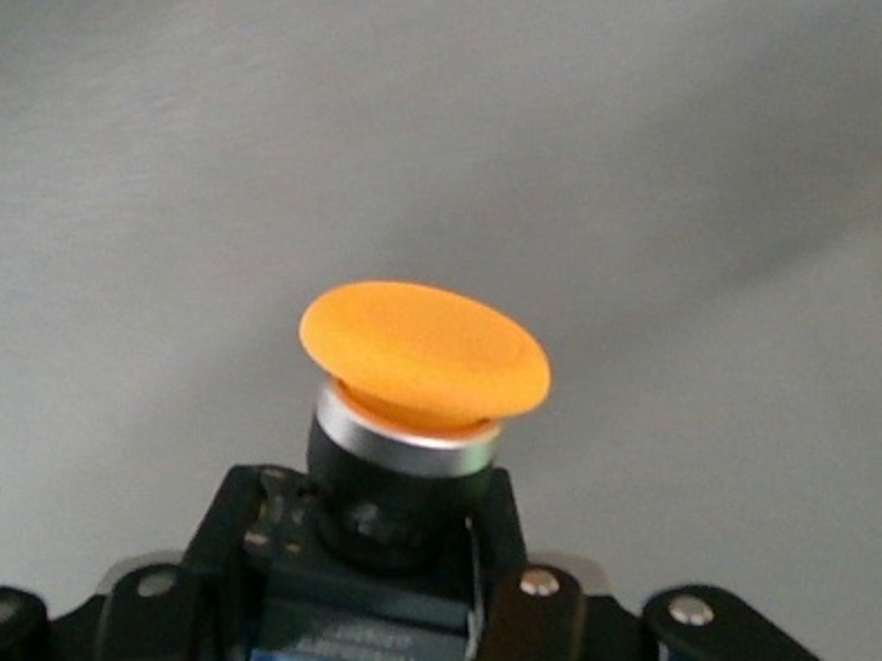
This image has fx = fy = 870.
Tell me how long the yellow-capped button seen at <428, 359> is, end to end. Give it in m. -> 0.038m
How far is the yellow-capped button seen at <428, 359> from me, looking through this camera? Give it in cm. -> 12.4cm
